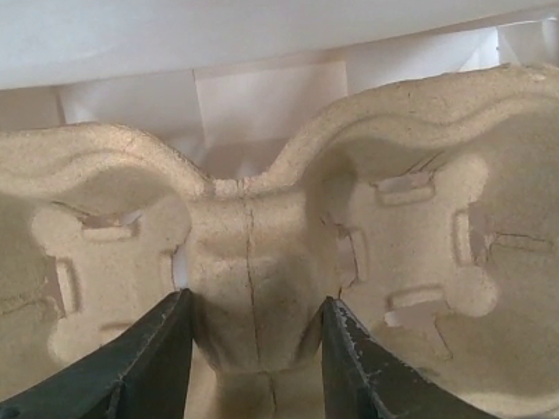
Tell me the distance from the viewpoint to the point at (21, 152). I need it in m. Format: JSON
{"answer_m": 0.137}

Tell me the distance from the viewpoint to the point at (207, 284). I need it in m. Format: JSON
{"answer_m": 0.133}

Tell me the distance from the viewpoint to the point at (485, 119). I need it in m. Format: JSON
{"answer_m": 0.134}

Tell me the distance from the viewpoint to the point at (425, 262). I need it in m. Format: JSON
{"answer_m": 0.162}

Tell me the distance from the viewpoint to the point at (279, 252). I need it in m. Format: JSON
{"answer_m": 0.131}

